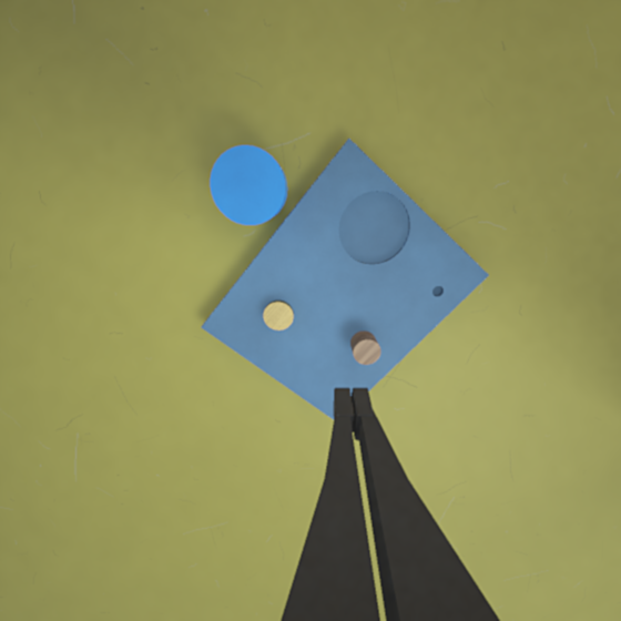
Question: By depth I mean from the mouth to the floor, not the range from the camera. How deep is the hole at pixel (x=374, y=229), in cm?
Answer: 0.3

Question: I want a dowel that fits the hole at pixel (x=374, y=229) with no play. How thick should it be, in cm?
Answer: 5.3

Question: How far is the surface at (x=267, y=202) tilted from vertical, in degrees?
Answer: 90

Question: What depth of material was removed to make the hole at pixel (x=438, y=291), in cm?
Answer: 0.5

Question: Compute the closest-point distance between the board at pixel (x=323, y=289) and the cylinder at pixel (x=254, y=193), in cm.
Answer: 0.7

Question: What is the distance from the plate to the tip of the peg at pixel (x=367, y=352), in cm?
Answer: 1.8

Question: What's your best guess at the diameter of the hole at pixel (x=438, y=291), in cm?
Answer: 0.9

